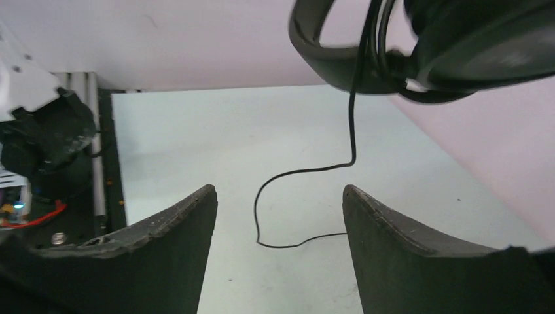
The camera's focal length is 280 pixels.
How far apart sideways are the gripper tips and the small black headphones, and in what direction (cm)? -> 4.9 cm to the right
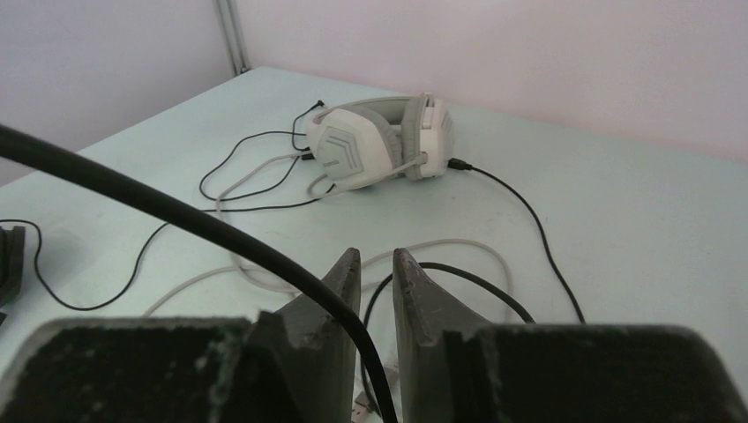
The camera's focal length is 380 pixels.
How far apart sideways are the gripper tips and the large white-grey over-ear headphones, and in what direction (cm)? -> 1.5 cm to the left
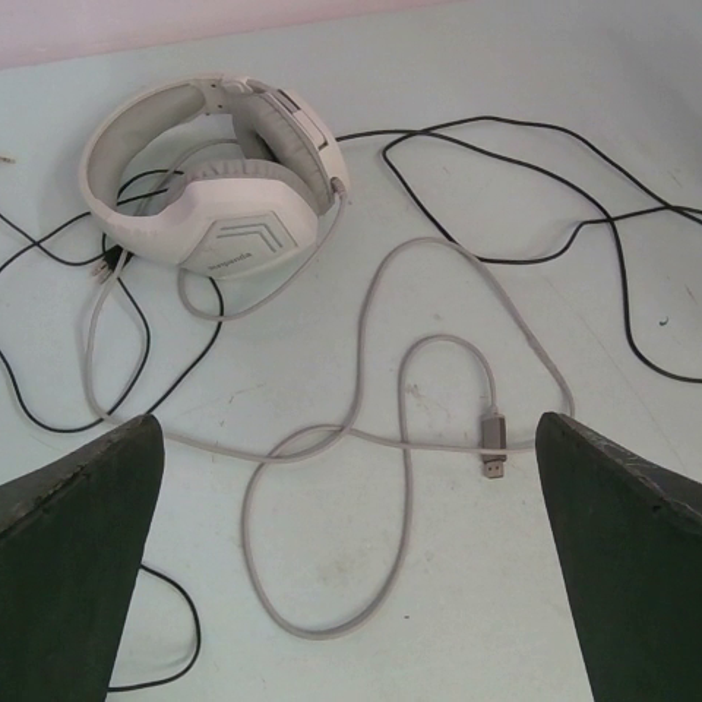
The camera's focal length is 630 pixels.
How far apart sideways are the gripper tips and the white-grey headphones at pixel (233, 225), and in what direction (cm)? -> 8.5 cm to the left
